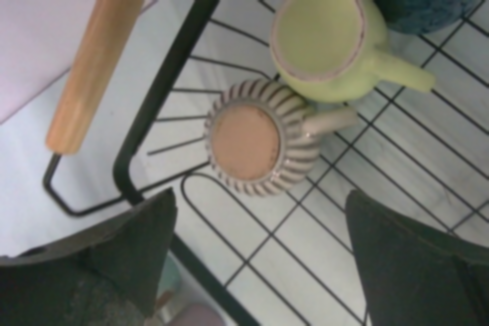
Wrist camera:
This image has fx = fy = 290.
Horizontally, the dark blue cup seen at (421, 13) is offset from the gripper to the right.
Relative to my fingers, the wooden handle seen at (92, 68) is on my left.
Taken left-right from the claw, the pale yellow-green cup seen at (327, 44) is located 1.5 inches right.
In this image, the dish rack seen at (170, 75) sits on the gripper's left.
